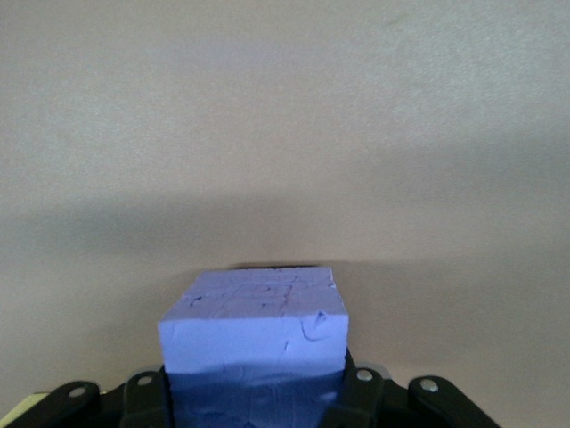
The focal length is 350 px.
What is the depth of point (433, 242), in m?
0.175
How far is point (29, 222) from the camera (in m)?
0.186
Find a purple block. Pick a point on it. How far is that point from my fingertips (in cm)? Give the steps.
Where the fingertips would meet: at (264, 341), depth ≈ 16.4 cm
Purple block: at (254, 338), depth ≈ 10.9 cm
Forward = object depth - fingertip depth = 10.9 - 16.4 = -5.5 cm
Right of the fingertips ≈ 0.0 cm
Down from the fingertips ≈ -2.1 cm
Total distance = sqrt(forward^2 + right^2 + down^2) = sqrt((-5.5)^2 + 0.0^2 + (-2.1)^2) = 5.9 cm
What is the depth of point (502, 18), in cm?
15.4
